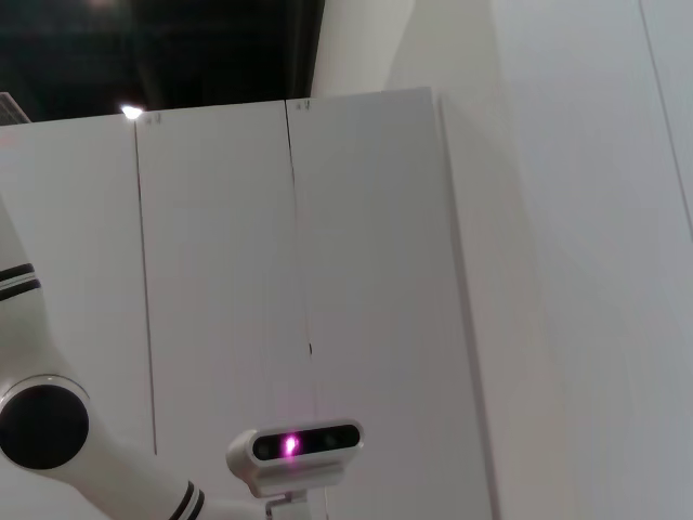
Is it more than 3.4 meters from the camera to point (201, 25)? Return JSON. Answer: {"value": true}
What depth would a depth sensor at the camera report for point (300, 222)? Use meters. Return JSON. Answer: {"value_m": 1.5}
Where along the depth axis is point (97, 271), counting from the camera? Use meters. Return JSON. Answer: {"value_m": 1.5}
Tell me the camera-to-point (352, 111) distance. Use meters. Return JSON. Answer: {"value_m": 1.5}
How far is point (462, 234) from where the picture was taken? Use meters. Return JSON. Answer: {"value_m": 1.4}
